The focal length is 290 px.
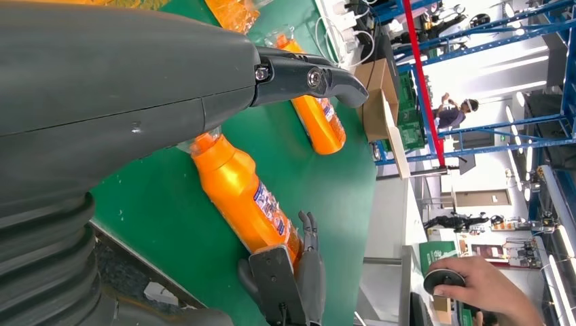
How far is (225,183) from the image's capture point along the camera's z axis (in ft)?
1.156
